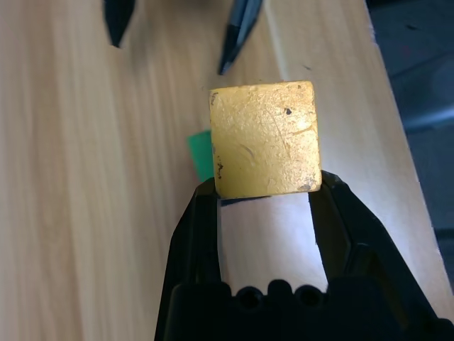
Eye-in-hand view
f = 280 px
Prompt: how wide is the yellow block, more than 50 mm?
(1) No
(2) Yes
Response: (1) No

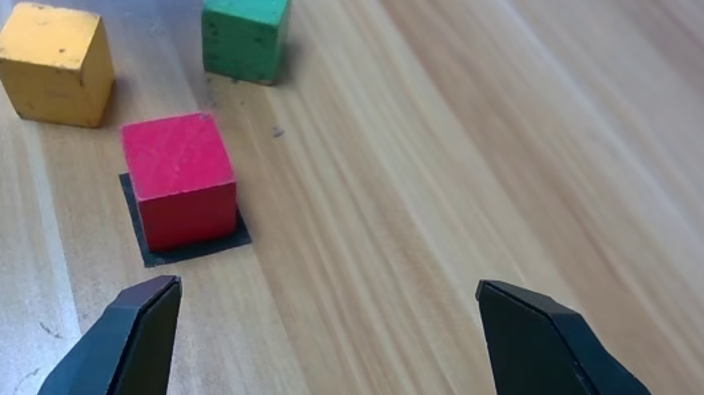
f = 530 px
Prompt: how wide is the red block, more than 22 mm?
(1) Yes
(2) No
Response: (1) Yes

